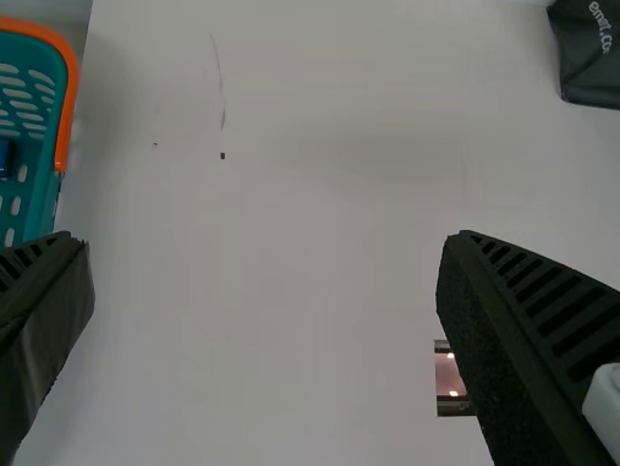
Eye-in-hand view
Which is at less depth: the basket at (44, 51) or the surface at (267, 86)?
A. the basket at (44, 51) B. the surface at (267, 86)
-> A
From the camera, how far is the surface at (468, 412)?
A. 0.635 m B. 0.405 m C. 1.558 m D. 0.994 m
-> B
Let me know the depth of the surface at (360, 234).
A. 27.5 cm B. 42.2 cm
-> B
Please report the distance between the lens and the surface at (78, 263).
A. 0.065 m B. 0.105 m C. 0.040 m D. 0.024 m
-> B
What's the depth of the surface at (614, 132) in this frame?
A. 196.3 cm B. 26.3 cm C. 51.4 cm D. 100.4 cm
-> C
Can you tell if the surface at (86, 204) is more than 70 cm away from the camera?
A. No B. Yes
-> A
